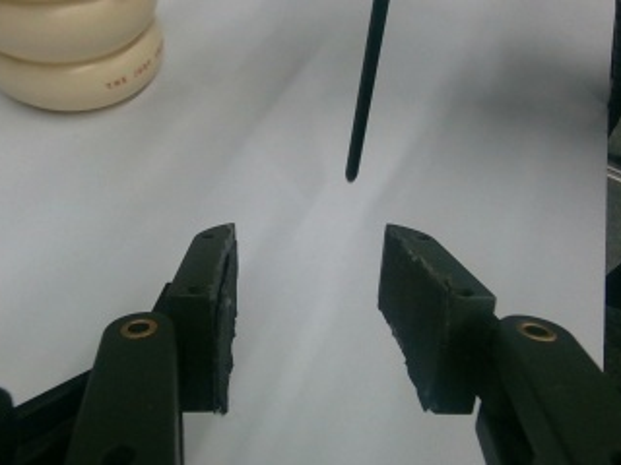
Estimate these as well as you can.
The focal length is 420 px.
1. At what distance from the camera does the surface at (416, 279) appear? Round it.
Approximately 9 centimetres
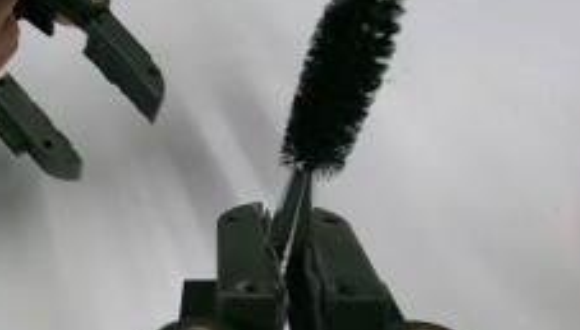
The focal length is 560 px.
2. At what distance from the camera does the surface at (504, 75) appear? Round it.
Approximately 31 centimetres
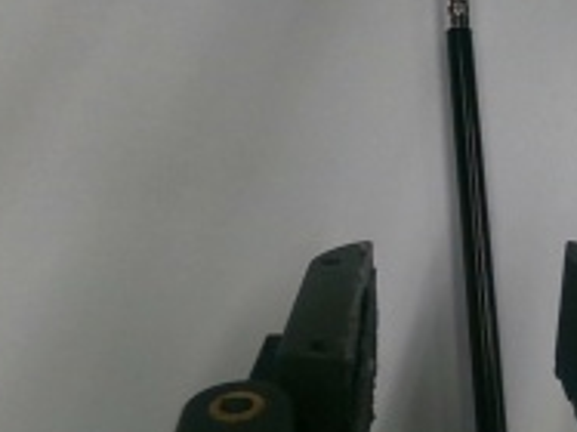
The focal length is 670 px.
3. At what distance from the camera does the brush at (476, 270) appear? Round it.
Approximately 13 centimetres
